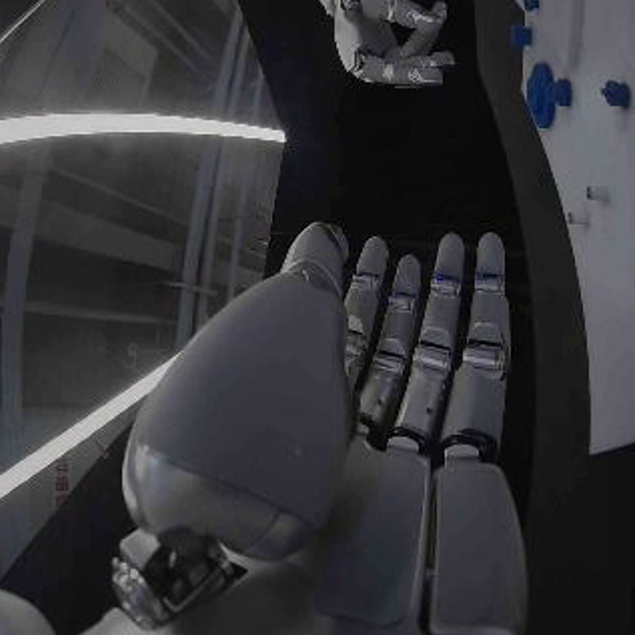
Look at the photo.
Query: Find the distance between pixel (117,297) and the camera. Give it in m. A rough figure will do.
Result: 1.9
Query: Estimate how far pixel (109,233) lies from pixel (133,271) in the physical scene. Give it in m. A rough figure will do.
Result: 0.3
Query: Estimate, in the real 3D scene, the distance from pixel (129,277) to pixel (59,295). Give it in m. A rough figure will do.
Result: 0.6
